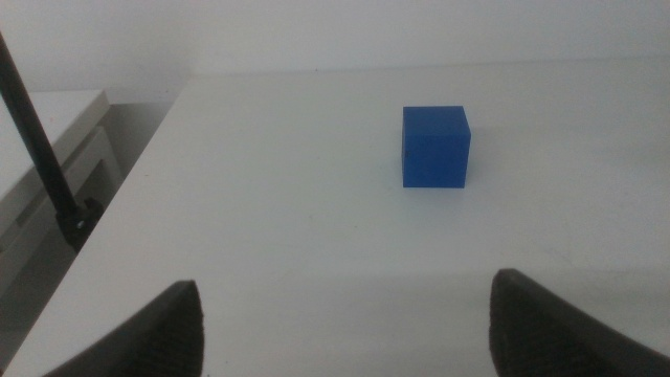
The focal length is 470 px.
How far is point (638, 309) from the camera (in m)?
0.273
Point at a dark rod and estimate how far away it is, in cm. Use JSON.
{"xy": [15, 93], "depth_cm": 37.7}
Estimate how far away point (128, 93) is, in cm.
61.9
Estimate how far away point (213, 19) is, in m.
0.567
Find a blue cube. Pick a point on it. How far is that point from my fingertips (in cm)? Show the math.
Where the fingertips would meet: pixel (350, 312), depth ≈ 11.9 cm
Blue cube: pixel (436, 129), depth ≈ 35.6 cm
Forward = object depth - fingertip depth = 35.6 - 11.9 = 23.7 cm
Right of the fingertips ≈ 7.2 cm
Down from the fingertips ≈ -7.6 cm
Distance = √(forward² + right² + down²) = √(23.7² + 7.2² + (-7.6)²) = 25.9 cm
